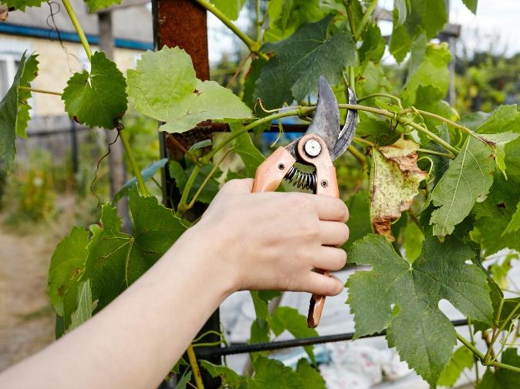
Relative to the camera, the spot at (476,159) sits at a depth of 29.5 inches.
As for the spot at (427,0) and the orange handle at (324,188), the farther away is the spot at (427,0).
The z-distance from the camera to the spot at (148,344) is 22.9 inches.
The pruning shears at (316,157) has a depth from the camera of 28.7 inches.
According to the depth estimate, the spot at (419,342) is 28.9 inches from the camera.
